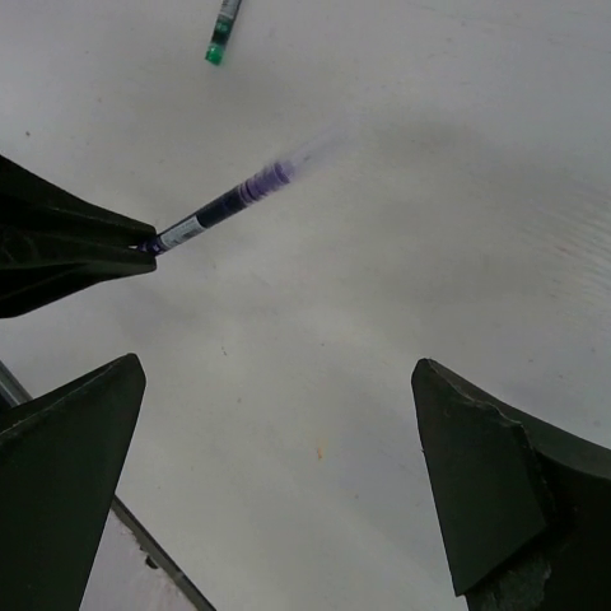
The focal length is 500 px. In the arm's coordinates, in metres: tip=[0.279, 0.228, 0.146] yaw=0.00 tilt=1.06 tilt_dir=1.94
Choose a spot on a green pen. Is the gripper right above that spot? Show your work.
Green pen: at (223, 38)
Spot straight below the gripper: (421, 358)
Gap right in the picture ≈ -0.126 m
Gap up in the picture ≈ 0.208 m
Picture right, in the arm's axes = (cos(yaw), sin(yaw)) = (cos(0.00), sin(0.00)) = (1.000, 0.000)
Picture up, in the arm's axes = (-sin(yaw), cos(yaw)) = (0.000, 1.000)
Move = gap right · picture right + gap up · picture up = -0.126 · (1.000, 0.000) + 0.208 · (0.000, 1.000) = (-0.126, 0.208) m
New position = tip + move = (0.279, 0.228) + (-0.126, 0.208) = (0.153, 0.436) m
Distance to move = √((-0.126)² + 0.208²) = 0.243 m
Lined up (within 0.02 m)? 0.243 ≥ 0.02, so no
